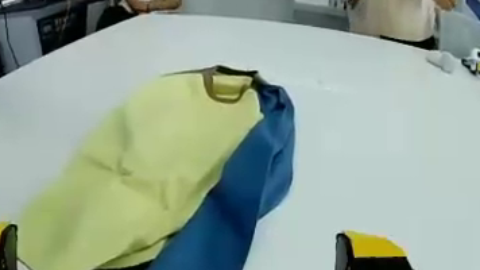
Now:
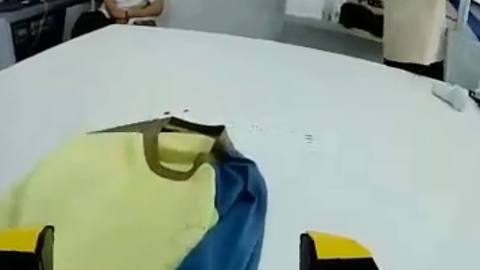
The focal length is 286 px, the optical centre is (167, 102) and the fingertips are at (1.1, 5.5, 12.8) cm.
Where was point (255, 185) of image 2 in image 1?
[285, 98]
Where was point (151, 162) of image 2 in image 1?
[210, 93]
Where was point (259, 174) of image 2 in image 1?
[287, 94]
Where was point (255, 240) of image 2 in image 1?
[288, 131]
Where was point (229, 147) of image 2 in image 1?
[263, 81]
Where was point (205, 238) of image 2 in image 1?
[250, 134]
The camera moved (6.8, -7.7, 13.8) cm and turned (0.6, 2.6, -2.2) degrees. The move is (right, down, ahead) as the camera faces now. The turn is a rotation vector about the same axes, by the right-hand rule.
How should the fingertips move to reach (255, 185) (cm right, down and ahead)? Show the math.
Match in image 1: (285, 98)
Lens distortion: small
Corrected for the turn = (285, 98) rotated by (-0.6, -2.6, 2.2) degrees = (270, 105)
Parallax in y = 105 - 185 = -80 px
Pixels from centre = 105 - 102 = 3 px
Depth = (focal length * move down - pixels from centre * move ahead) / parallax = (286 * (-7.7) - 3 * 13.8) / (-80) = (-2202.2 - 41.4) / (-80) = -2243.6 / (-80) = 28.0 cm
Right of the camera: about 9.2 cm
Down from the camera: about 8.6 cm
Offset = (right, down, depth) - fingertips = (9.2, 8.6, 28.0) - (1.1, 5.5, 12.8) = (8.1, 3.1, 15.2) cm
Between the fingers? no
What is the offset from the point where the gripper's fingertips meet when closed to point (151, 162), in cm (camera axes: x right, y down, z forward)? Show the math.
Match in image 1: (210, 93)
Lens distortion: small
Corrected for the turn = (210, 93) rotated by (-0.6, -2.6, 2.2) degrees = (197, 97)
Parallax in y = 97 - 162 = -65 px
Pixels from centre = 97 - 102 = -5 px
Depth = (focal length * move down - pixels from centre * move ahead) / parallax = (286 * (-7.7) - (-5) * 13.8) / (-65) = (-2202.2 - (-69)) / (-65) = -2133.2 / (-65) = 32.8 cm
Right of the camera = (x - centre x) * depth / focal length = (151 - 167) * 32.8 / 286 = -1.8 cm
Down from the camera = (y - centre y) * depth / focal length = (162 - 102) * 32.8 / 286 = 6.9 cm
Offset = (right, down, depth) - fingertips = (-1.8, 6.9, 32.8) - (1.1, 5.5, 12.8) = (-2.9, 1.4, 20.0) cm
Between the fingers? no
